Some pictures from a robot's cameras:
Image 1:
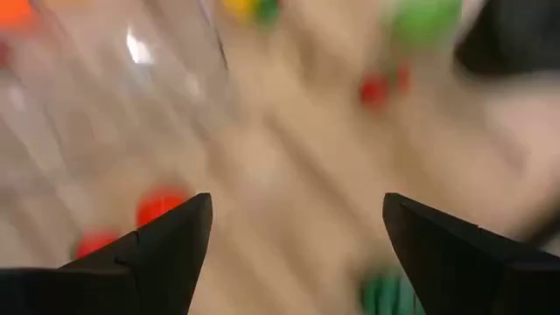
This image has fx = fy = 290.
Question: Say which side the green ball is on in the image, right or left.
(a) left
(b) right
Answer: (b)

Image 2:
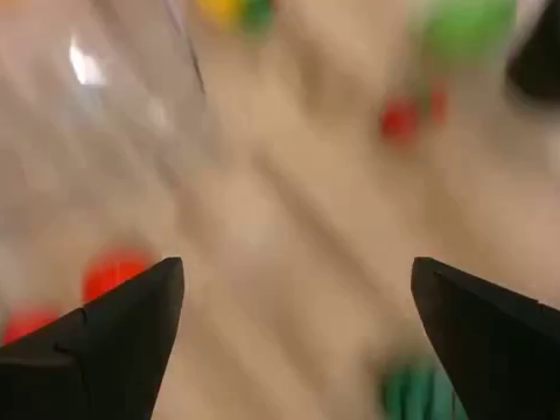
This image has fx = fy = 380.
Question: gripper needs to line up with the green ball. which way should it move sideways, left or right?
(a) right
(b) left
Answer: (a)

